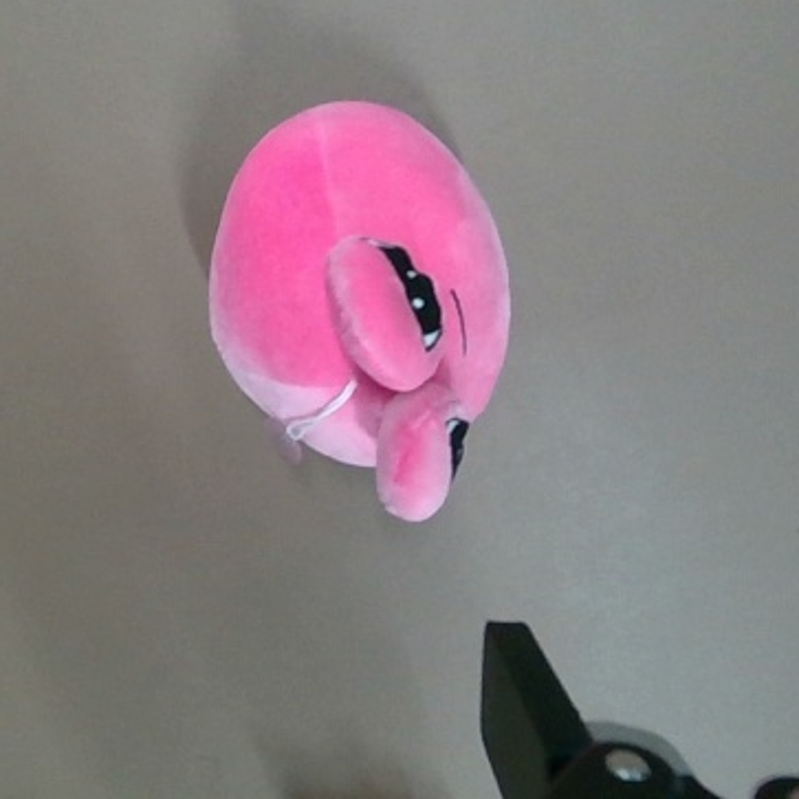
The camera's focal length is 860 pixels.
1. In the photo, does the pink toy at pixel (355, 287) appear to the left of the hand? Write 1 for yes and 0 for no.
0
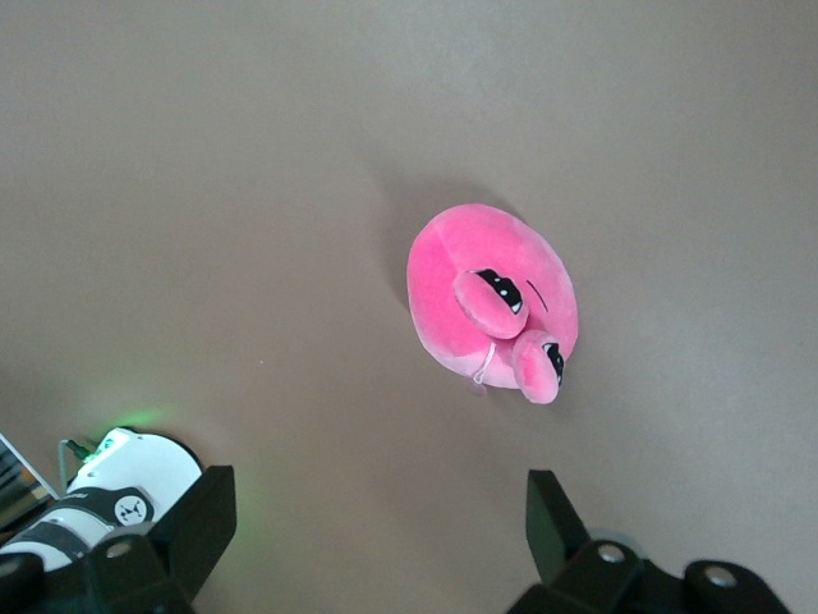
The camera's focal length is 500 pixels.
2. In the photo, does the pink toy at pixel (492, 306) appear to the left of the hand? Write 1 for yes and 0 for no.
0
